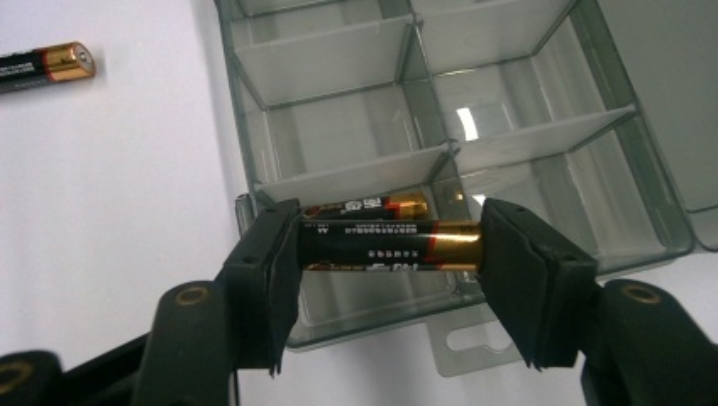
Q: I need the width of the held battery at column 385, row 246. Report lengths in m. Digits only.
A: 0.011
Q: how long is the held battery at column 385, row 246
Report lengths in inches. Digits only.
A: 1.7
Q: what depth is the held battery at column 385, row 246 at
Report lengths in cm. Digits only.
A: 8.4
